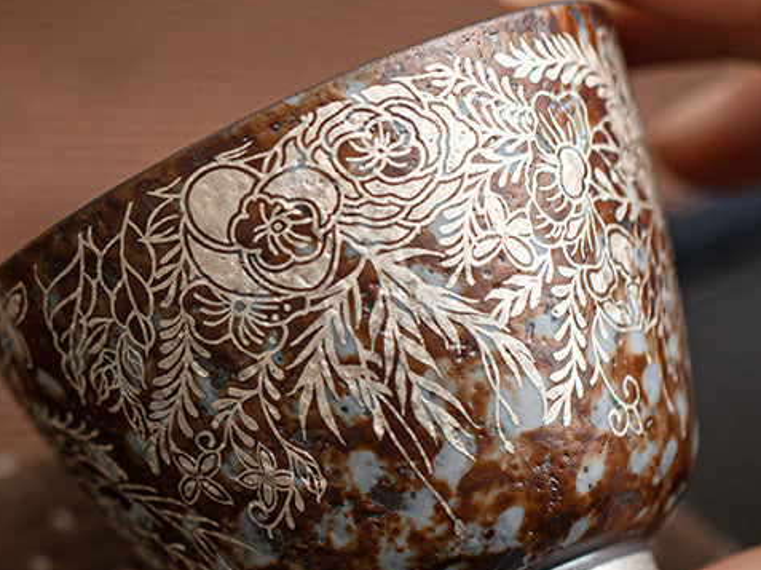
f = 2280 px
(1) the camera and the ceramic teacup at column 382, row 361 more than 16 inches apart? True or false?
Solution: false
(2) What distance separates the ceramic teacup at column 382, row 361 from the cup rim at column 294, row 112? Tell me briefly.
Solution: 1.0 inches
(3) If you stretched a string from the surface at column 520, row 32 straight to the surface at column 591, row 468, how long would it be? Tell me briefly.
Solution: Best guess: 1.7 inches.
